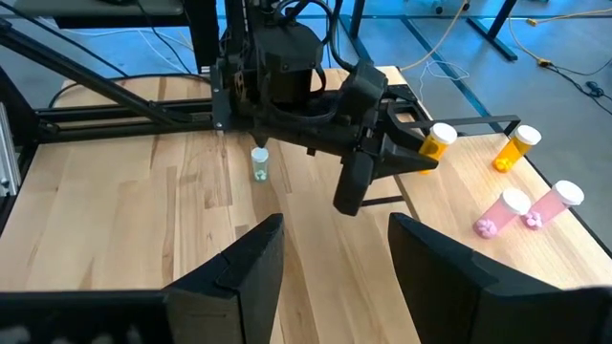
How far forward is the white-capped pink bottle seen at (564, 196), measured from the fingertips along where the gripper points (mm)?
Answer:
181
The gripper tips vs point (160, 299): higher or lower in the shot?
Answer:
higher
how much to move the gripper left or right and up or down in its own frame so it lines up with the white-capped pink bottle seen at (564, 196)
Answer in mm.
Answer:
right: 241, down: 75
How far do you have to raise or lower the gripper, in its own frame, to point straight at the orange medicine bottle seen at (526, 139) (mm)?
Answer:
down: 35
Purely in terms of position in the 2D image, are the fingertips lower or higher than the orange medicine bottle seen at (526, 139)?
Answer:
lower
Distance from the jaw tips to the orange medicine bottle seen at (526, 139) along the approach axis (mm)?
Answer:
255
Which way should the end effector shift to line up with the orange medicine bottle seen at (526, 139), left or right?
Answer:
right
